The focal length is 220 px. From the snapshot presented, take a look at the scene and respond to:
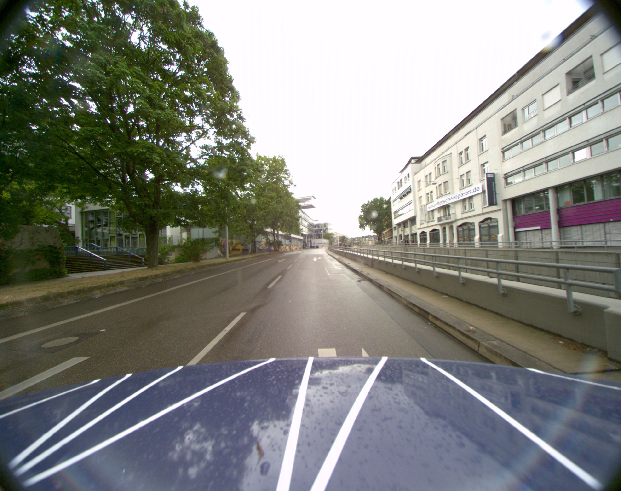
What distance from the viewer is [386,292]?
21.6ft

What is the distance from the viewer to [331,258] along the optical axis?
23.8m

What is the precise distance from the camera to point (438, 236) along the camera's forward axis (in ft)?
129

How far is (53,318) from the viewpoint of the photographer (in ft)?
18.7

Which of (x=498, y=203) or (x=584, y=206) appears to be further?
(x=498, y=203)

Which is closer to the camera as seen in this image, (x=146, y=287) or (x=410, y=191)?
(x=146, y=287)

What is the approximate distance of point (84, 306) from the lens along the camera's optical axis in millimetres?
7027

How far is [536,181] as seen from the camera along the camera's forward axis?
21758 millimetres

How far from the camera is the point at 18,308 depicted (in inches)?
238

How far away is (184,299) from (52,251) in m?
14.6

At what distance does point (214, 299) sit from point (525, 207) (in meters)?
32.4

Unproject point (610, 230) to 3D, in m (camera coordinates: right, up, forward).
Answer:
(23.67, 1.34, 17.28)

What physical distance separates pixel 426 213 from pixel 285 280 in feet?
133

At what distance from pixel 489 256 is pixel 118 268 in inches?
1193

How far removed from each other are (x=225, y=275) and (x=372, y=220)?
7292cm

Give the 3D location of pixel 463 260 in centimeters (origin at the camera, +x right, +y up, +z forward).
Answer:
(1135, -90, 1626)

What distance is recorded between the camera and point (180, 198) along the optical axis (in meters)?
18.2

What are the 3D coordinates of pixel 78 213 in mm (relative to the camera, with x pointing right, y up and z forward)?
(-37672, 5579, 35223)

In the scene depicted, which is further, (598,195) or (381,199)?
(381,199)

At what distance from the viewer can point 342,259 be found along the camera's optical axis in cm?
1996

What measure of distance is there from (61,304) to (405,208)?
5487 centimetres

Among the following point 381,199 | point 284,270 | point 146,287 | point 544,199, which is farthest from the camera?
point 381,199

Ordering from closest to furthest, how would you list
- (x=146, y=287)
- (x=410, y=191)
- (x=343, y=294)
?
(x=343, y=294)
(x=146, y=287)
(x=410, y=191)
